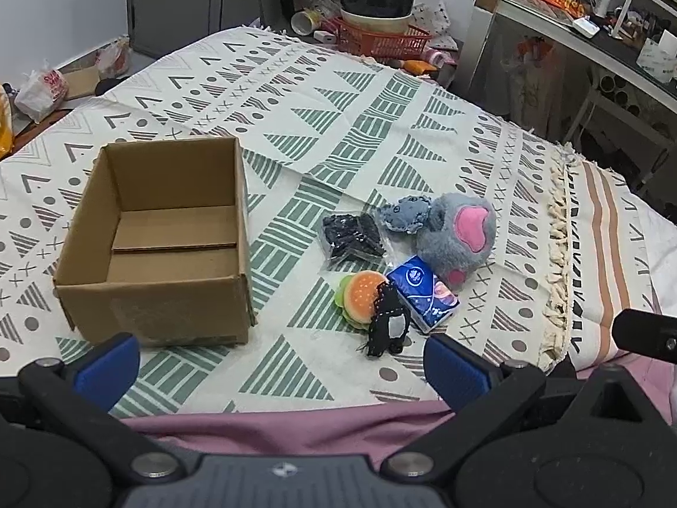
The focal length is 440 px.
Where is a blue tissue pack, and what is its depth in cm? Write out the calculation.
Location: (424, 291)
Opposite edges: (394, 267), (445, 320)
Span in the image = sqrt((445 - 394)**2 + (320 - 267)**2) = 74 px
Actual span ~ 7.5 cm
Depth = focal length * actual span / span in the image = 440 * 7.5 / 74 = 44.6 cm
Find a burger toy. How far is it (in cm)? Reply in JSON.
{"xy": [361, 296], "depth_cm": 40.1}
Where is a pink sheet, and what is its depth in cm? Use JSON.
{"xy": [288, 428], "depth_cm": 32.3}
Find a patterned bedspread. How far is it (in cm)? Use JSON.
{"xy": [347, 104], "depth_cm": 69.8}
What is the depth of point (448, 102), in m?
0.746
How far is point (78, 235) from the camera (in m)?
0.367
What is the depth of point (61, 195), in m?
0.510
